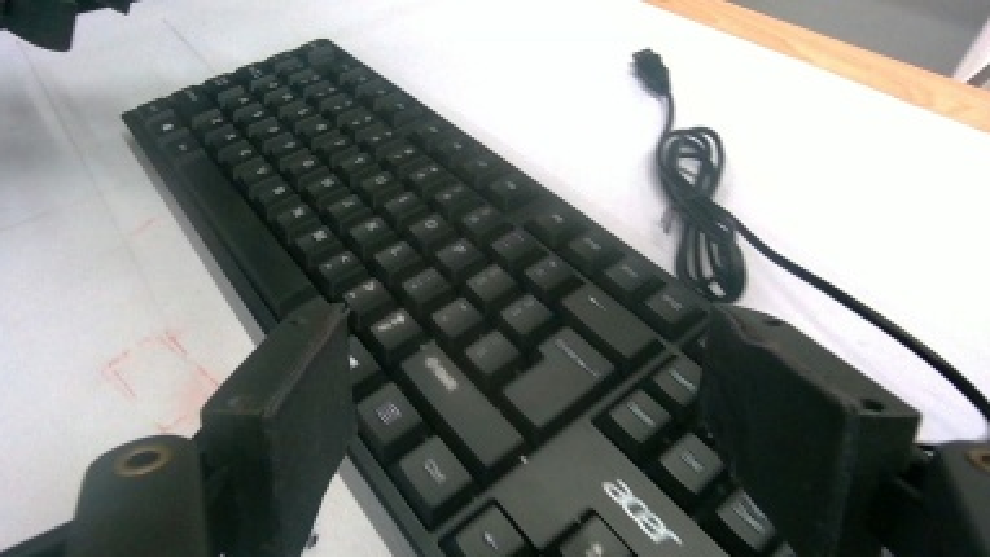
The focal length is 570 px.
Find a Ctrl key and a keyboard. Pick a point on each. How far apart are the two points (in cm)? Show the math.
Ctrl key: pixel (434, 477), depth: about 15.6 cm
Keyboard: pixel (574, 514), depth: about 15.2 cm
Difference across the image: about 3.9 cm
Depth difference = 15.6 - 15.2 = 0.4 cm
Distance = sqrt(difference across the image^2 + depth difference^2) = sqrt(3.9^2 + 0.4^2) = 3.9 cm
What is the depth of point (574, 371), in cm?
17.6
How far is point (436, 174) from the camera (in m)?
0.24
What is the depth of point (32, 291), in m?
0.23
